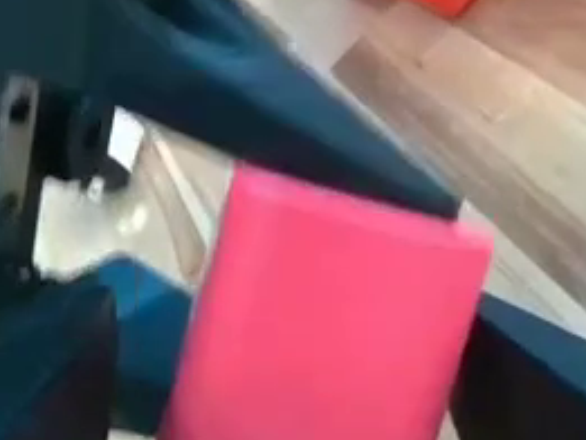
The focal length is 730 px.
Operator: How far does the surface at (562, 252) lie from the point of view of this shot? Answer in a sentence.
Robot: As far as I can tell, the surface at (562, 252) is 20.8 cm from the camera.
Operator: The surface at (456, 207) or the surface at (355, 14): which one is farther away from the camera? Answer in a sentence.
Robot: Of the surface at (456, 207) and the surface at (355, 14), the more remote from the camera is the surface at (355, 14).
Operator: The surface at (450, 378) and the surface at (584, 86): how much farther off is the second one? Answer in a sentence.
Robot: In this image, the surface at (584, 86) is behind the surface at (450, 378) by roughly 14.2 cm.
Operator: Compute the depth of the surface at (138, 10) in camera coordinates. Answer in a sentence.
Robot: The distance from the camera to the surface at (138, 10) is 10.5 cm.
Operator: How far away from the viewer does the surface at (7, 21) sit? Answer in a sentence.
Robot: From where the picture was taken, the surface at (7, 21) is about 10.1 cm away.
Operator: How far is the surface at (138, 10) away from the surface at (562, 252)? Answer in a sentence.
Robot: The estimated distance from the surface at (562, 252) to the surface at (138, 10) is 14.7 cm.
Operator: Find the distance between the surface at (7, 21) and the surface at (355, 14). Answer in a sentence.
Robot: distance from the surface at (7, 21) to the surface at (355, 14) is roughly 24.1 cm
